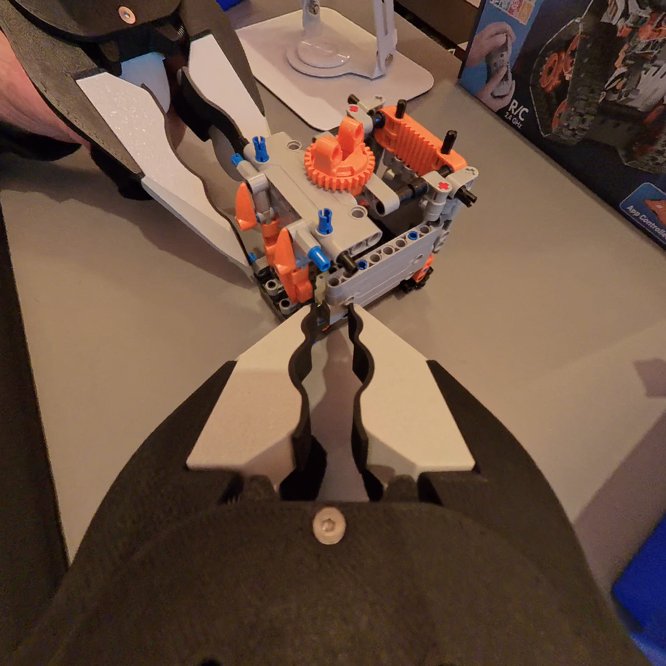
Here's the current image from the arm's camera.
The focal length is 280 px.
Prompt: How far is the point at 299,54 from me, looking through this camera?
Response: approx. 31.5 centimetres

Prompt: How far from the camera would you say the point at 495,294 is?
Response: approx. 21.2 centimetres

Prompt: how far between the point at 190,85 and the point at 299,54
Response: approx. 25.7 centimetres

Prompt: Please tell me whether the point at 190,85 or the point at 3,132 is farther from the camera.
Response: the point at 3,132

